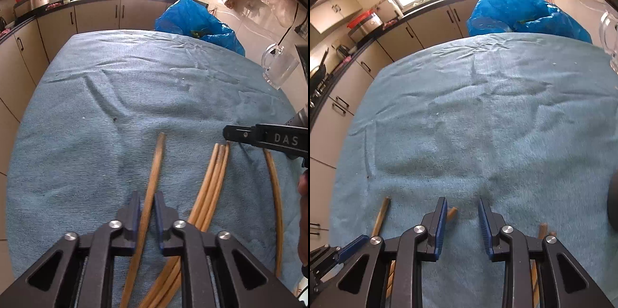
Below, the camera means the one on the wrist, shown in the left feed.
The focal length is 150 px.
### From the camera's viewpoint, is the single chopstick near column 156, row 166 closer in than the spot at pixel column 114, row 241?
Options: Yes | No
No

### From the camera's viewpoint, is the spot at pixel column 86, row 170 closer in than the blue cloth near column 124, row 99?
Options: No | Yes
Yes

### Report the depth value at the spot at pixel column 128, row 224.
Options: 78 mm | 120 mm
78 mm

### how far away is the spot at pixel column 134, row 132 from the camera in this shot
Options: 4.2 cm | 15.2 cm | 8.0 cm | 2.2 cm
15.2 cm

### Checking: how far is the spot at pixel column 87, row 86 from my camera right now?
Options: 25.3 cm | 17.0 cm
17.0 cm

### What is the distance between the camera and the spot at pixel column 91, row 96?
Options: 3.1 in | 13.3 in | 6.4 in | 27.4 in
6.4 in

